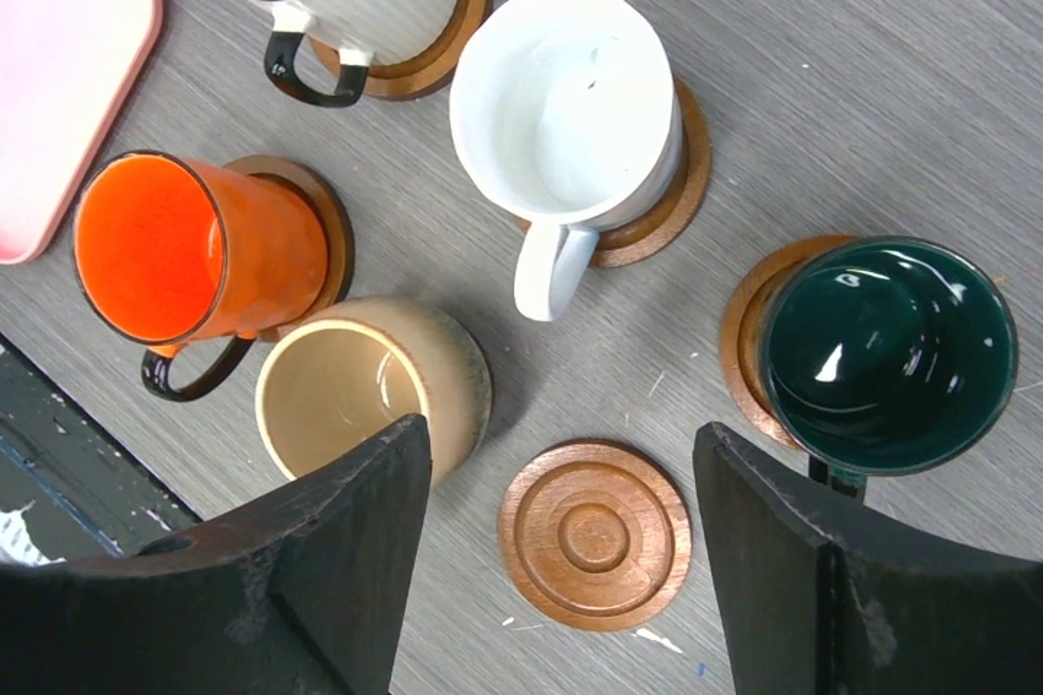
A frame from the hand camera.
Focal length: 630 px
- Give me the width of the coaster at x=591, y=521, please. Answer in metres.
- 0.108 m
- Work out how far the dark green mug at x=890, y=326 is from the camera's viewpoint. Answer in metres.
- 0.299 m
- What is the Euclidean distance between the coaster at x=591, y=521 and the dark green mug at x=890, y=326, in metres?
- 0.185 m
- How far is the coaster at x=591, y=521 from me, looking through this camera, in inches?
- 13.8 in
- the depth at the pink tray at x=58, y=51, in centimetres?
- 39.0 cm
